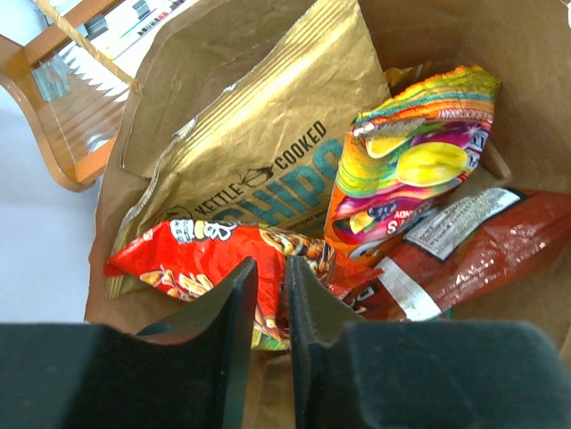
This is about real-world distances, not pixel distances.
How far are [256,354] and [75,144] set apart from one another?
247mm

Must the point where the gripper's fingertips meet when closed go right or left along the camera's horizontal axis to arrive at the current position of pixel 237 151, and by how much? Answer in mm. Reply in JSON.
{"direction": "left", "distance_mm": 23}

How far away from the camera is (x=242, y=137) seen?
20.0 cm

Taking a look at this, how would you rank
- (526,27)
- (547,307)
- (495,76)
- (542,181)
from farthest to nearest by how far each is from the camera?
(542,181), (495,76), (547,307), (526,27)

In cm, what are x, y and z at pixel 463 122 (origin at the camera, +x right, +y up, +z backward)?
(10.8, 6.0, -21.5)

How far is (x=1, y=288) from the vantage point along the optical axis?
0.33 meters

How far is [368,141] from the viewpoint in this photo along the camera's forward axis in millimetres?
191

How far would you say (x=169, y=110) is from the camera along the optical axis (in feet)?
0.65

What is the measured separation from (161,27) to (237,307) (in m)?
0.15

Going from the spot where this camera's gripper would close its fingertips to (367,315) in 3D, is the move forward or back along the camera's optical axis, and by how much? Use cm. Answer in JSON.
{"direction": "forward", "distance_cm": 4.3}

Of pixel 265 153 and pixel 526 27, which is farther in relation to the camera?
pixel 265 153

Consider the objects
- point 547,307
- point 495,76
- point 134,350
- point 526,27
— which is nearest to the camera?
point 134,350

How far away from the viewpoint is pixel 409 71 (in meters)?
0.27

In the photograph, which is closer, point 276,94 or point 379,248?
point 276,94

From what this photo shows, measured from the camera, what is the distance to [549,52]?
152 mm

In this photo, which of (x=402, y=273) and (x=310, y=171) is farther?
(x=310, y=171)

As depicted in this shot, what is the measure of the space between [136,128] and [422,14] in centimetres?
17.2

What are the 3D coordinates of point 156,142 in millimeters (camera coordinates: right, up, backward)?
(-74, 43, -195)

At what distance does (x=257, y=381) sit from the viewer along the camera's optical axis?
29.8 cm

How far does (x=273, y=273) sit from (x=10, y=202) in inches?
13.57

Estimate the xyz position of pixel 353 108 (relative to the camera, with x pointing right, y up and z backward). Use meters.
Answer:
(0.042, 0.071, -0.224)

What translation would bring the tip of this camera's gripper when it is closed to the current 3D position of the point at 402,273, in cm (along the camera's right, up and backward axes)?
(7.1, -1.2, -4.6)

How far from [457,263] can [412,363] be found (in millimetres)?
163

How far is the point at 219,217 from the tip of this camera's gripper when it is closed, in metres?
0.11

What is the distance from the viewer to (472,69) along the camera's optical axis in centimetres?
22.0

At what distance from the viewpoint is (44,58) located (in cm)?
31.7

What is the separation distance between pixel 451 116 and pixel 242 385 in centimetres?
17.9
